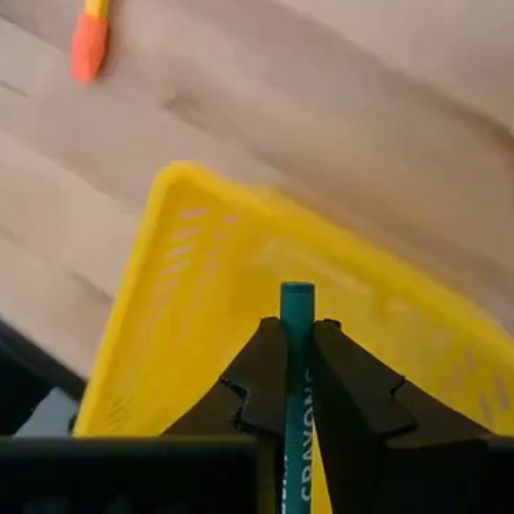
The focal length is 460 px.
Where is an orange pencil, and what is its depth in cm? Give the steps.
Pixel: (92, 34)
Edges: (73, 39), (108, 43)
Span in pixels = sqrt((108 - 73)^2 + (43 - 39)^2) = 35 px
Real span: about 1.3 cm
Distance from the camera = focal length * real span / span in pixels = 460 * 1.3 / 35 = 17.1 cm
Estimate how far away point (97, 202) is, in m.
0.203
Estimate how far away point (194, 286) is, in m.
0.173
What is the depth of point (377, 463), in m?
0.064
